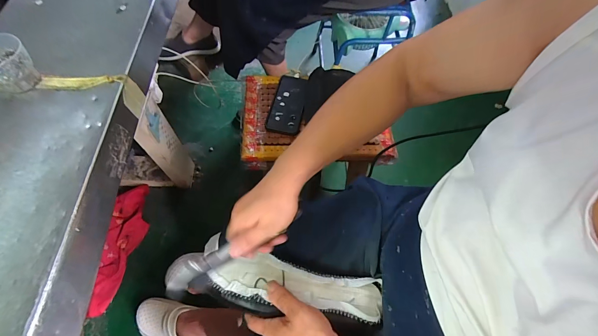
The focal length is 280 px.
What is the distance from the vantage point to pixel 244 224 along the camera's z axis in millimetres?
341

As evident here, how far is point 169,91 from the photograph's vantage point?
1.154 m

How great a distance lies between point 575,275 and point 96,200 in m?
0.449

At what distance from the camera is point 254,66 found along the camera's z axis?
1.365 m

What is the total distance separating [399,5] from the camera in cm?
89.0

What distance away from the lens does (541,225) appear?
0.704 feet

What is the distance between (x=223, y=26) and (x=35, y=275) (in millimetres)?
864

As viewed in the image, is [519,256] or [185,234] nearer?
[519,256]

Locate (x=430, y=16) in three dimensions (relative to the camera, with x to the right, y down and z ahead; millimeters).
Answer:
(882, -1014, 1876)

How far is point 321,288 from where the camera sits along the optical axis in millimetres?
402

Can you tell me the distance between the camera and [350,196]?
1.629 ft

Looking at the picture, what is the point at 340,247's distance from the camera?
451 mm

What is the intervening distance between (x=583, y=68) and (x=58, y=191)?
492 mm

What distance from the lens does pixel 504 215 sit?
24.1cm

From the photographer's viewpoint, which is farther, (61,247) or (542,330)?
(61,247)

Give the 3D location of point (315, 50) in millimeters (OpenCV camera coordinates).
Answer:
(88, -639, 1525)

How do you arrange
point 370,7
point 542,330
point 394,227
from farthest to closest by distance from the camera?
point 370,7 → point 394,227 → point 542,330

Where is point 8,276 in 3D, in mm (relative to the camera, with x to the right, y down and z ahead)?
(-294, 110, 284)

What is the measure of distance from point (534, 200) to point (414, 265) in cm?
13.8

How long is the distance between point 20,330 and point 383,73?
0.469 metres

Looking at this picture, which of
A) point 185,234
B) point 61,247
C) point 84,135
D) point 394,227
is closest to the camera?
point 61,247

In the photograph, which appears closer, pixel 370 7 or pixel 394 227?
pixel 394 227

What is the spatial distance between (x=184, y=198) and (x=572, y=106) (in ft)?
3.526
